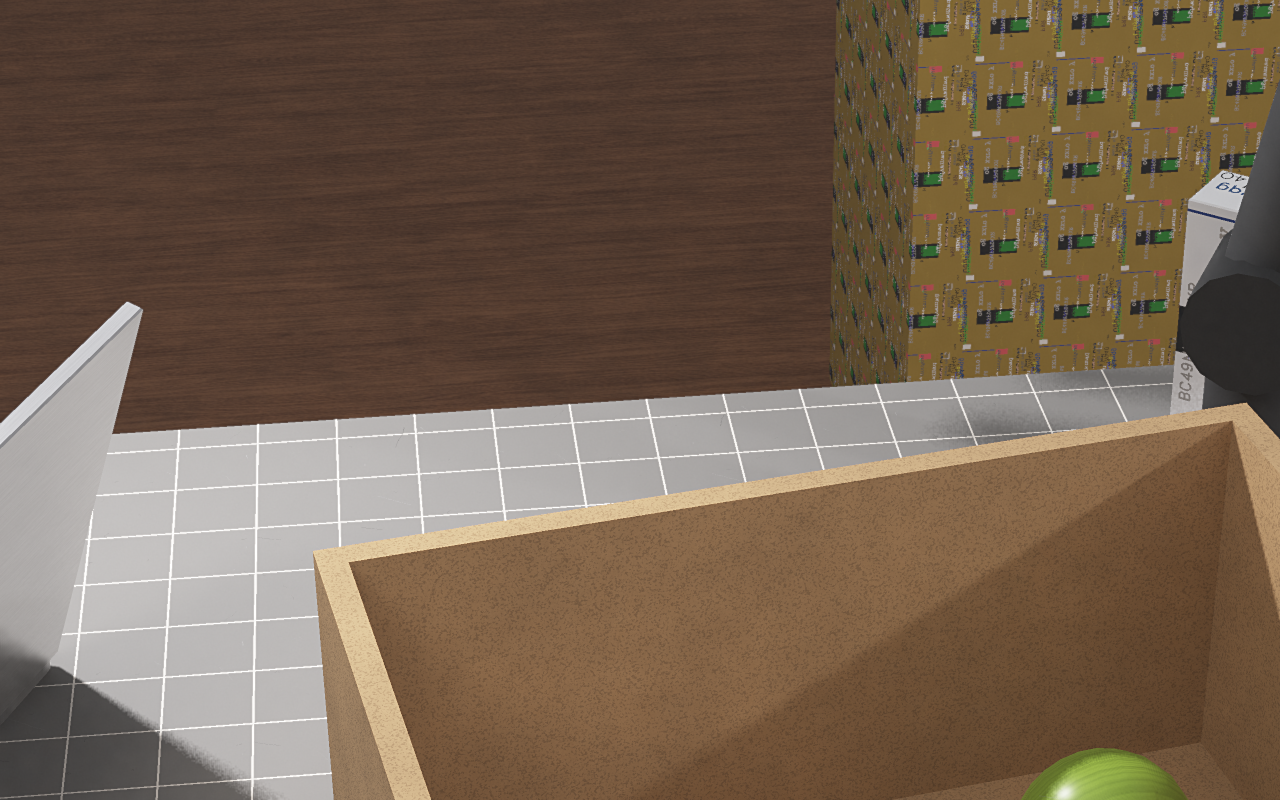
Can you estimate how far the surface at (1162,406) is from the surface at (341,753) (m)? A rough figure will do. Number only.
0.6
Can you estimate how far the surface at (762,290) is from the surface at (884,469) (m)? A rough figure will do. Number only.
2.2
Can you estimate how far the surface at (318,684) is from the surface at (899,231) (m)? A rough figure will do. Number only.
1.5
